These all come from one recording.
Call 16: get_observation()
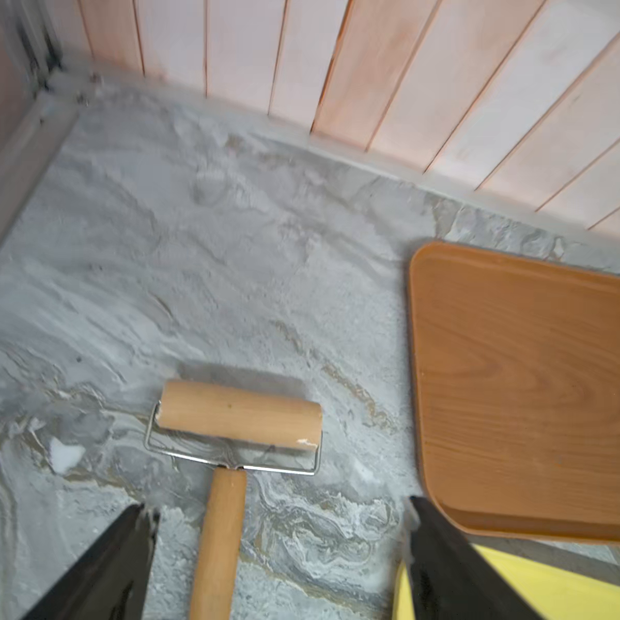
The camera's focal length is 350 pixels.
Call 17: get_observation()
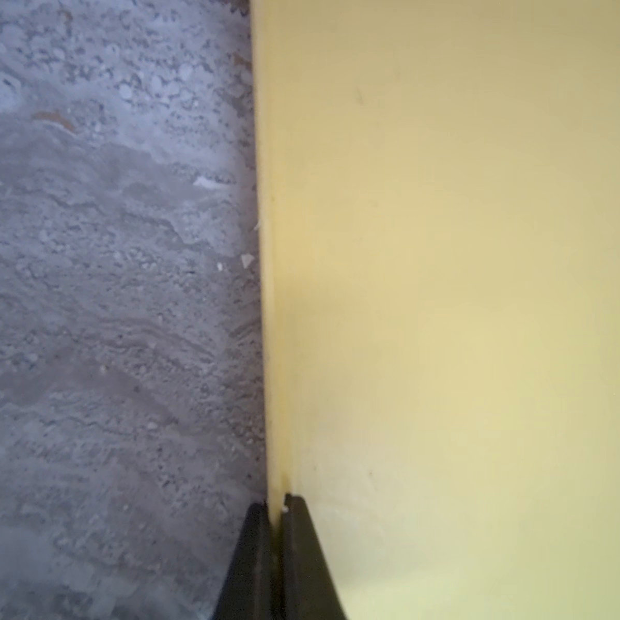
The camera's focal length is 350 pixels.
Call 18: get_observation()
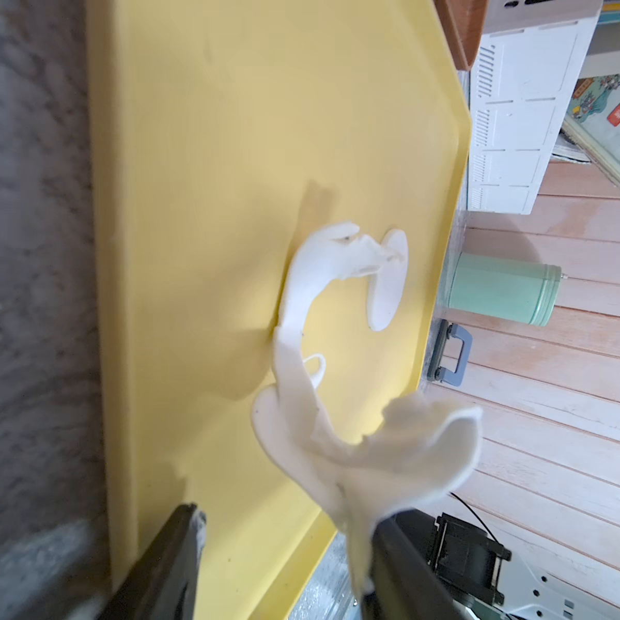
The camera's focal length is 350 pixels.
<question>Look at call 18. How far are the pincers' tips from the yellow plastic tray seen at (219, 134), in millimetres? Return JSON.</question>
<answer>{"value_mm": 93}</answer>
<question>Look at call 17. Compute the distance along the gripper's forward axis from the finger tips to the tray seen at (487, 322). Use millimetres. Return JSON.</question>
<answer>{"value_mm": 24}</answer>
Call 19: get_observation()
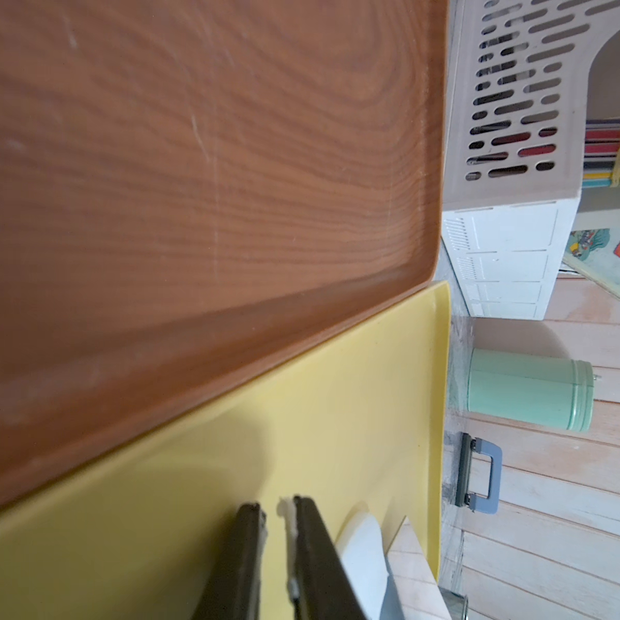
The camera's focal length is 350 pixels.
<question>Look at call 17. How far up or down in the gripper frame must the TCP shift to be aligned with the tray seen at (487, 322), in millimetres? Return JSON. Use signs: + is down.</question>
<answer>{"down_mm": -43}</answer>
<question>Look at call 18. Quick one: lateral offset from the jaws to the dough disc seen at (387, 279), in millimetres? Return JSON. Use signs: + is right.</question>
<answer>{"right_mm": 70}</answer>
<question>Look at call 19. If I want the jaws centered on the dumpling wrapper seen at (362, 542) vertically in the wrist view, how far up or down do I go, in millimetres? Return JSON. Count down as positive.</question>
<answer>{"down_mm": 77}</answer>
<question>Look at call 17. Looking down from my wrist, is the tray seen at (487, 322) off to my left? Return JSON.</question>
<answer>{"value": false}</answer>
